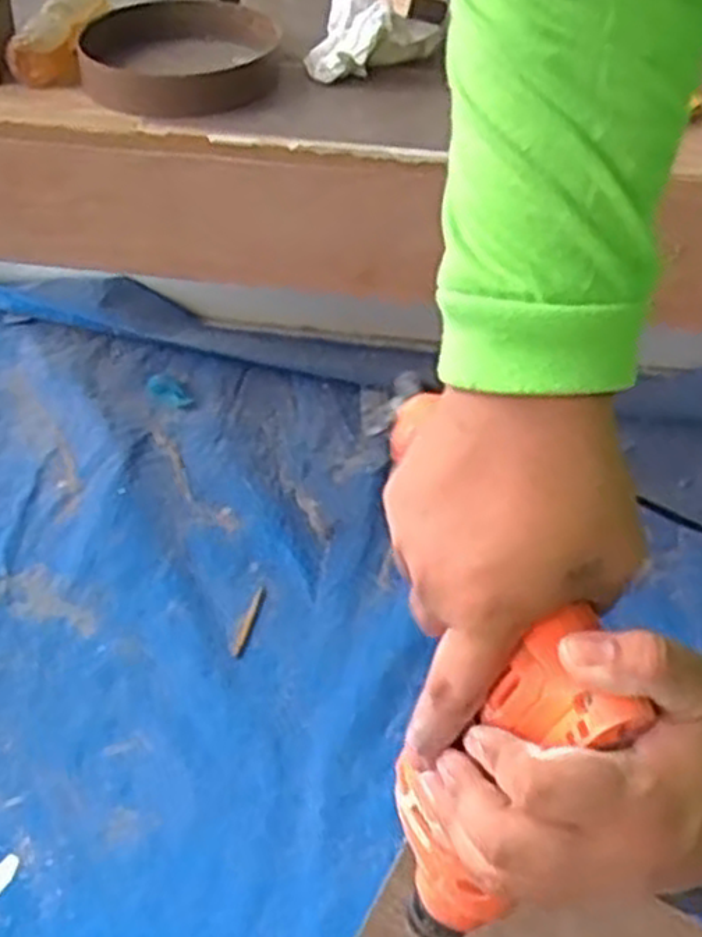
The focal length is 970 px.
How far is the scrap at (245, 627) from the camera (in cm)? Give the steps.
Edge pixels: (261, 587), (234, 658)
Real size ~ 9.4 cm
Size in pixels = sqrt((261 - 234)**2 + (658 - 587)**2) = 76 px
Distance = focal length * real size / size in pixels = 970 * 9.4 / 76 = 120.0 cm
